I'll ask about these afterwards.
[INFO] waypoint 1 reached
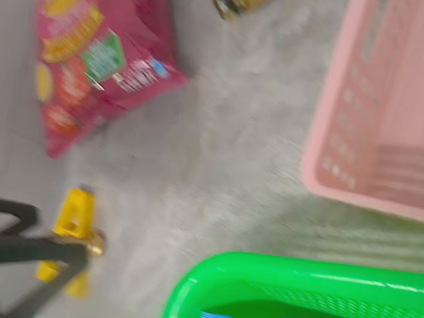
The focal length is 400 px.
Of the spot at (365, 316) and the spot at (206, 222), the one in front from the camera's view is the spot at (365, 316).
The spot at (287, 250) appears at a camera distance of 355 mm.
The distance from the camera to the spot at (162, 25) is 500 mm.
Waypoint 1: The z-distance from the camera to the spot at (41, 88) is 564 mm.
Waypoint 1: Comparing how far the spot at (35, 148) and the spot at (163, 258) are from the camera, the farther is the spot at (35, 148).
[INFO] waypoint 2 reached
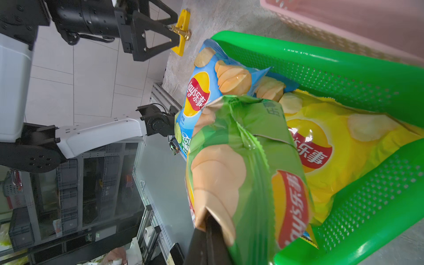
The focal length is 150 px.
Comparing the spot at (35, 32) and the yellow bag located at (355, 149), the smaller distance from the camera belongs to the yellow bag located at (355, 149).
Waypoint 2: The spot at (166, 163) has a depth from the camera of 642 mm.
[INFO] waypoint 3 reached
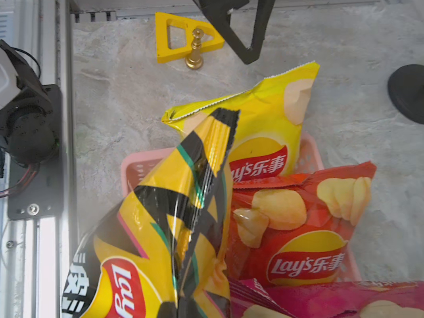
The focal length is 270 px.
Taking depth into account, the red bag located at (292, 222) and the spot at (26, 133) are 305 mm apart.
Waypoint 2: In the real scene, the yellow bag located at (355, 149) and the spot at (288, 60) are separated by 132 mm, point to point.
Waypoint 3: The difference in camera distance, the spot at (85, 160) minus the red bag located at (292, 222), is 143 mm.
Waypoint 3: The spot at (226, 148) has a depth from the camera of 106 mm.
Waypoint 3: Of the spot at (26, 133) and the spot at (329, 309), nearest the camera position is the spot at (329, 309).
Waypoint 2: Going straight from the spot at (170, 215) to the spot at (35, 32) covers 617 mm.
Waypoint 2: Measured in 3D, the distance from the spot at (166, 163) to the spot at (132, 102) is 332 mm.
